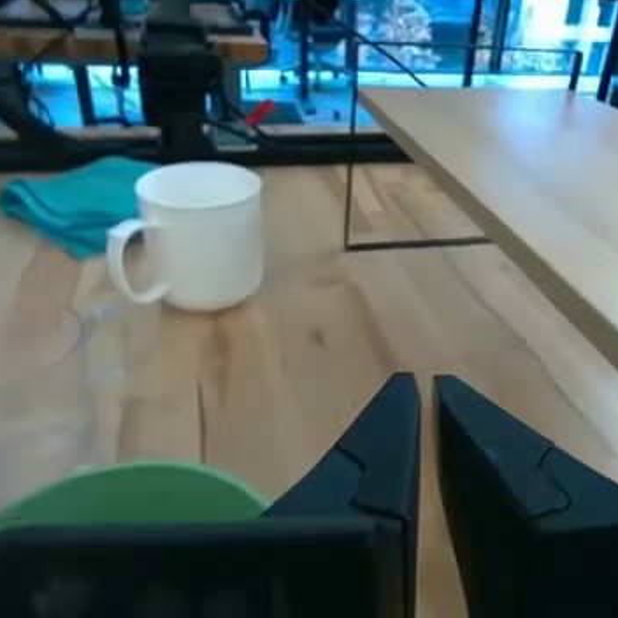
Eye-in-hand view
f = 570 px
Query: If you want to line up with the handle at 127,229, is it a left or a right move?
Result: Left for the handle at 127,229.
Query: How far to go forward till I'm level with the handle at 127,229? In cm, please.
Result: Still 25.9 cm.
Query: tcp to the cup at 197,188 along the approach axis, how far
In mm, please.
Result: Approximately 327 mm.
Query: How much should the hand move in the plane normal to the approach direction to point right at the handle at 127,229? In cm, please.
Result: Move the gripper 17.3 cm to the left and 2.9 cm down.
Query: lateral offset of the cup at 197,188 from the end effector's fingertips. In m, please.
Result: 0.147 m to the left or so.
